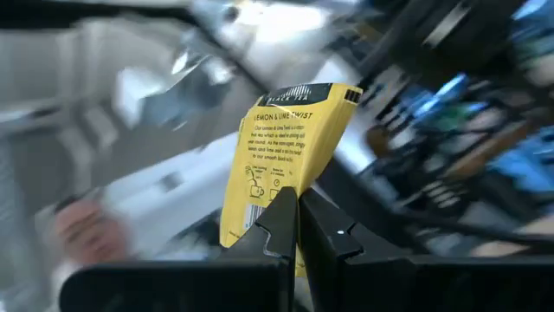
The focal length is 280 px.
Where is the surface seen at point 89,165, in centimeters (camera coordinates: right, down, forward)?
(-158.8, 8.4, 239.2)

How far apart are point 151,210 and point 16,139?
136.5 cm

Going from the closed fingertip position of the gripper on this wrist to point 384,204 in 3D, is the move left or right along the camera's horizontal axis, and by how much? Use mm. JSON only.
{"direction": "right", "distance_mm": 243}

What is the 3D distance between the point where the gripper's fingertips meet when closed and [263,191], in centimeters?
1.7

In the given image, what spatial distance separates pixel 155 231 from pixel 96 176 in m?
0.782

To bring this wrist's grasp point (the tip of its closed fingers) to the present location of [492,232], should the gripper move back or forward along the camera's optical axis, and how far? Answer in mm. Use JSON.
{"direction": "forward", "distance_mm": 424}

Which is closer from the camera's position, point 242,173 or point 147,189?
point 242,173

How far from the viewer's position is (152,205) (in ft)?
9.831

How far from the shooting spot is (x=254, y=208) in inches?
4.61

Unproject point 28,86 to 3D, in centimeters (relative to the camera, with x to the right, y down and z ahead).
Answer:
(-153.3, -42.9, 172.9)

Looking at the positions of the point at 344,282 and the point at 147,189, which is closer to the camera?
the point at 344,282

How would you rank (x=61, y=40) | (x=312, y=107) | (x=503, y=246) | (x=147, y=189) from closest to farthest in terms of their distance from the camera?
(x=312, y=107) < (x=503, y=246) < (x=61, y=40) < (x=147, y=189)

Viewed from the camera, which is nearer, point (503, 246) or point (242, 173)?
point (242, 173)

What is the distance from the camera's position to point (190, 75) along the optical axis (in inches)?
89.52

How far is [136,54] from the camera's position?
214.3 cm

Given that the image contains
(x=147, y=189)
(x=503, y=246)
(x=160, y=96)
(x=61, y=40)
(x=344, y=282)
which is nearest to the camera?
(x=344, y=282)

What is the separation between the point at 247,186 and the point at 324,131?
0.041 meters

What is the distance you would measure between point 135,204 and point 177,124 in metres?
1.055

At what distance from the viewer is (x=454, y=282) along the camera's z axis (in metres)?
0.034

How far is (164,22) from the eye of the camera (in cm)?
74.3

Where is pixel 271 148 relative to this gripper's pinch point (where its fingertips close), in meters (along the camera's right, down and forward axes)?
(-0.012, -0.021, 0.009)

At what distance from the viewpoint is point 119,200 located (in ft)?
9.488

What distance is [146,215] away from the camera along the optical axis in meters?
2.922

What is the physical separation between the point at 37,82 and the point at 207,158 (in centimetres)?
196.4

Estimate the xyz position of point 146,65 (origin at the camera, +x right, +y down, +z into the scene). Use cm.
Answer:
(-100.7, -70.6, 220.0)

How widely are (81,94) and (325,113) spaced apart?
242.1 cm

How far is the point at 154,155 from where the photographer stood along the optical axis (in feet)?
10.001
